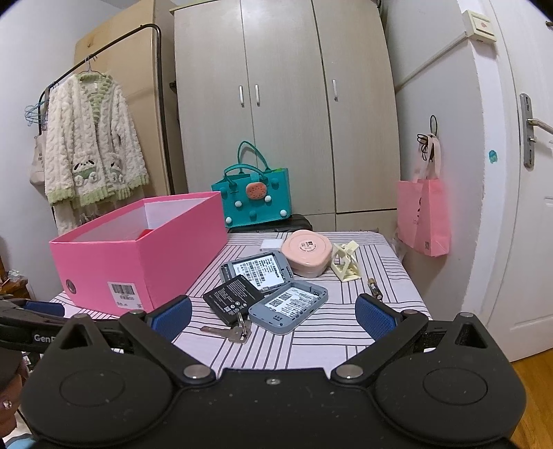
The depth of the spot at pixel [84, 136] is 0.814 m.
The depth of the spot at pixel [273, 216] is 1.029 m.
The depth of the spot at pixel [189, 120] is 1.088 m.
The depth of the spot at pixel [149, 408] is 0.040 m.
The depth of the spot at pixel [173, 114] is 1.173 m.
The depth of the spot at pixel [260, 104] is 1.040 m.
